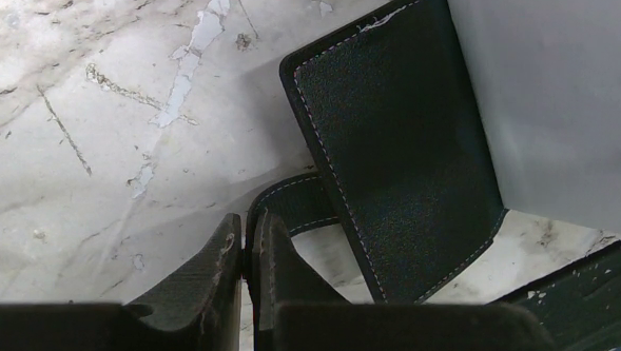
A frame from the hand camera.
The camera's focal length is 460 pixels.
Query: Distance from camera to the spot at column 81, row 104: does it exceed 2.5 inches? Answer yes or no.
Result: Yes.
Query: Distance from camera to the spot at column 81, row 129: does it exceed 3 inches? Answer yes or no.
Result: Yes.
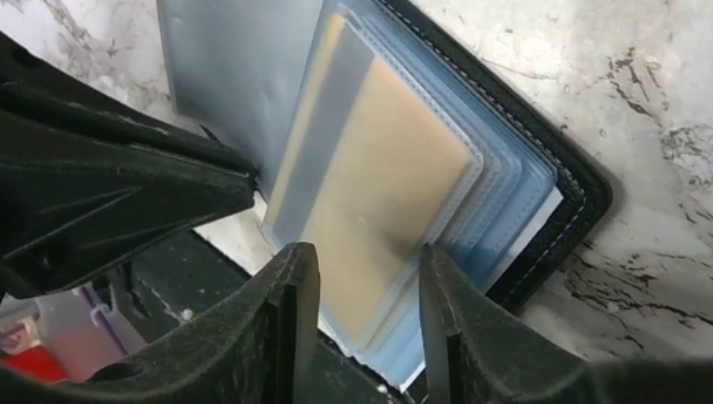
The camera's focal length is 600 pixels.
Query: Distance from camera to the spot at column 618, row 4: does it exceed 2.9 inches? Answer yes or no.
Result: Yes.
Query: Distance from camera to the spot at column 562, row 274: does it exceed 10 inches? Answer yes or no.
Result: No.
